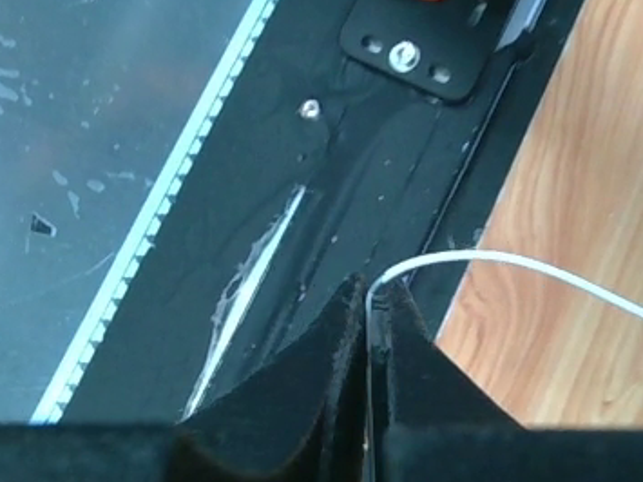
Input: What depth would a depth sensor at the camera report for the spot at pixel (633, 279) (cm)? Round it.
Output: 34
Input: What's the camera depth reading for the spot at pixel (529, 142) (cm)? Round it.
Output: 36
Input: Please tell me the depth of the spot at pixel (37, 403) as seen from the camera. Use cm. Round it.
Output: 38
Input: How far is the spot at pixel (535, 167) to the spot at pixel (37, 403) (cm)? Round it.
Output: 26
Input: Checking: how far is the spot at pixel (517, 412) from my camera right now (cm)? Round it.
Output: 35
Input: Distance, the spot at pixel (529, 142) to the spot at pixel (633, 279) (cm)? Round it.
Output: 8
